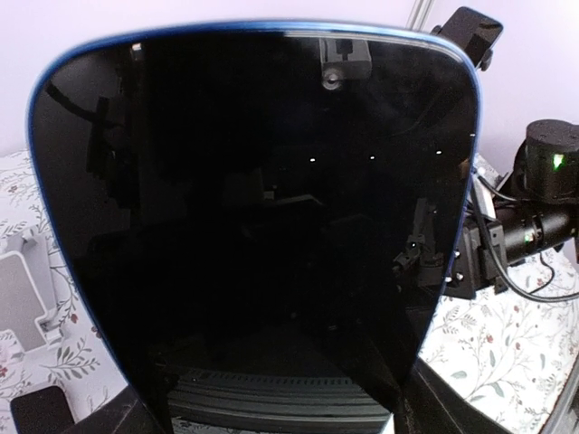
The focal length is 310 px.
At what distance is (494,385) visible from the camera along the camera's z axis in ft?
0.887

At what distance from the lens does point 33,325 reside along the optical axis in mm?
209

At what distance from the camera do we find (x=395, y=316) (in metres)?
0.064

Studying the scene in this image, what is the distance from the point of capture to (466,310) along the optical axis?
1.081 ft

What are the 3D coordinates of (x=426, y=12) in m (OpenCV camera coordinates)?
(0.329, -0.472, 0.569)

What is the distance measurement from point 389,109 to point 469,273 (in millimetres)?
231

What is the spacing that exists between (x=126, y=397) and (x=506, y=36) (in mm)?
738

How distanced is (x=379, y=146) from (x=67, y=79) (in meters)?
0.055

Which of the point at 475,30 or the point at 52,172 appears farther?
the point at 475,30

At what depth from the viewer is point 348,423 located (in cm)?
8.0

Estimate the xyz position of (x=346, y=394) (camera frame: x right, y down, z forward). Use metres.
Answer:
(0.017, 0.051, 0.075)

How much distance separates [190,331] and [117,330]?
1.8 cm

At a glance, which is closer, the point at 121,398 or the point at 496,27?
the point at 121,398

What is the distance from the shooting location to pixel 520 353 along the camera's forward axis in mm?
299

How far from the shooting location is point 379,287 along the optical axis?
0.061m

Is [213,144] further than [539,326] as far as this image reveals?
No

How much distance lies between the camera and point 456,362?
28.6cm
